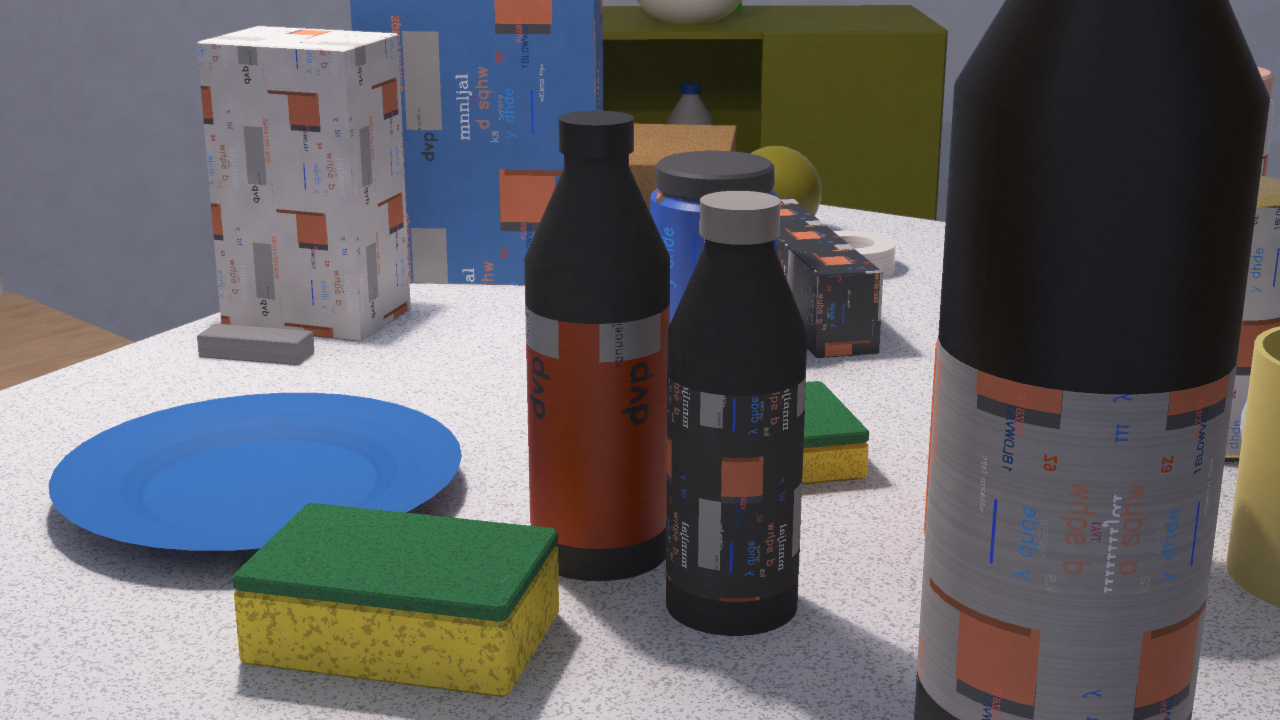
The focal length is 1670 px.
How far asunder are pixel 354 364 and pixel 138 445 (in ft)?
0.556

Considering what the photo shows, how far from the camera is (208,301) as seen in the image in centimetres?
346.3

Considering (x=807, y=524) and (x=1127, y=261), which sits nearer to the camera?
(x=1127, y=261)

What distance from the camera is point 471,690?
609mm

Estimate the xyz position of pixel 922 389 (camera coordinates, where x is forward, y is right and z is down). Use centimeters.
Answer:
(91.4, 15.5, 1.6)

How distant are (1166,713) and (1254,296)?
1.101 feet

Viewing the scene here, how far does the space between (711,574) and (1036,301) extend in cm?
22.3

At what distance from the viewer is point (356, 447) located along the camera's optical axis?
821 millimetres

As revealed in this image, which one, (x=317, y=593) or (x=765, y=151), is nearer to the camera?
(x=317, y=593)

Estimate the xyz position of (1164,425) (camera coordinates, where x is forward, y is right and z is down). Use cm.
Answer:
(47.0, 14.8, 1.8)

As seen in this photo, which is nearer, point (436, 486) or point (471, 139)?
point (436, 486)

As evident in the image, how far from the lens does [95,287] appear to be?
11.302 feet

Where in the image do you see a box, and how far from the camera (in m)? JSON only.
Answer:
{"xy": [829, 285], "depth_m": 0.949}

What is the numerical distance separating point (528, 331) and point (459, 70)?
0.416m

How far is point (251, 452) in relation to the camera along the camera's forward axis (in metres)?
0.818

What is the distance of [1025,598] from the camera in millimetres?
492

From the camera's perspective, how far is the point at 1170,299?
457mm

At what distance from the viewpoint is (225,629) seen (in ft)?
2.156

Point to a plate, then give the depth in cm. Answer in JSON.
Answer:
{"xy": [250, 468], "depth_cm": 79.9}
